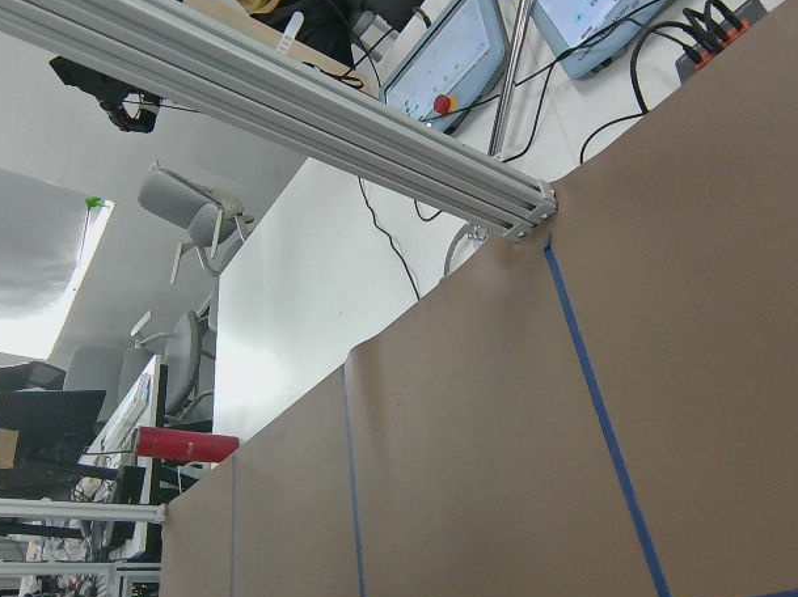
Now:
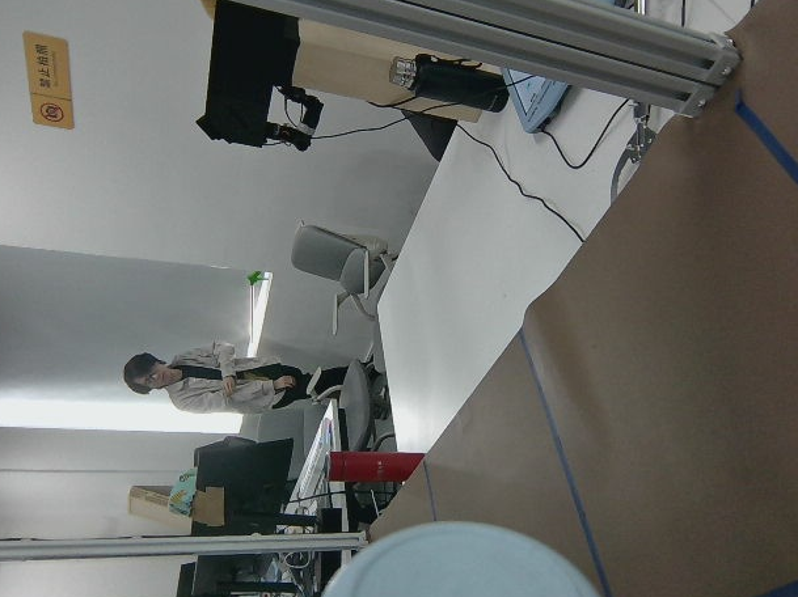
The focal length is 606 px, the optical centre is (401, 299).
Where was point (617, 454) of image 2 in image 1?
[397, 504]
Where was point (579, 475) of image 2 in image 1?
[364, 512]
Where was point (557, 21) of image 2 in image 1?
[411, 153]
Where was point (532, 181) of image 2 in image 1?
[385, 214]
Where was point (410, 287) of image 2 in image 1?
[256, 271]
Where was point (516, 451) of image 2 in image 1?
[317, 473]
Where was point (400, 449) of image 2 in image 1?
[215, 424]
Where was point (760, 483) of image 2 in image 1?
[492, 562]
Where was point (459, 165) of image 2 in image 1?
[325, 169]
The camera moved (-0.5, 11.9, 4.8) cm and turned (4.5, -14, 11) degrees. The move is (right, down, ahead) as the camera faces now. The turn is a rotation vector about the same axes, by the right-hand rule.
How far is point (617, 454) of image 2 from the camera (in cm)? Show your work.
In image 1: (397, 504)
Lens distortion: small
With the camera's turn undone = (397, 504) rotated by (-4.5, 14, -11) degrees = (597, 549)
Parallax in y = 549 - 454 = 95 px
Pixels from centre = 549 - 299 = 250 px
Depth = (focal length * move down - pixels from centre * move ahead) / parallax = (606 * 11.9 - 250 * 4.8) / 95 = (7211.4 - 1200) / 95 = 6011.4 / 95 = 63.3 cm
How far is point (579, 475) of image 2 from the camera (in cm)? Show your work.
In image 1: (364, 512)
Lens distortion: small
With the camera's turn undone = (364, 512) rotated by (-4.5, 14, -11) degrees = (563, 562)
Parallax in y = 562 - 475 = 87 px
Pixels from centre = 562 - 299 = 263 px
Depth = (focal length * move down - pixels from centre * move ahead) / parallax = (606 * 11.9 - 263 * 4.8) / 87 = (7211.4 - 1262.4) / 87 = 5949 / 87 = 68.4 cm
